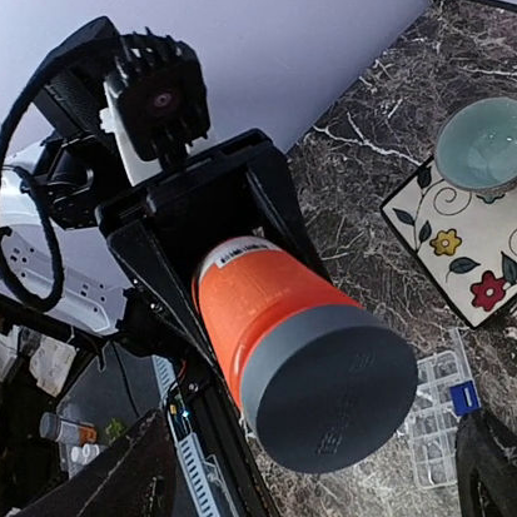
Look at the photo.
**Question:** can you tell me if the flowered plate at pixel (470,240) is down or up from the grey cap at pixel (331,378) in the picture?
**Answer:** up

**Question:** Horizontal direction for moving the grey cap at pixel (331,378) to the flowered plate at pixel (470,240)? (left/right)
**Answer:** right

**Question:** When the grey cap at pixel (331,378) is moved over to the flowered plate at pixel (470,240), does it end up farther from the camera or closer to it?
**Answer:** farther

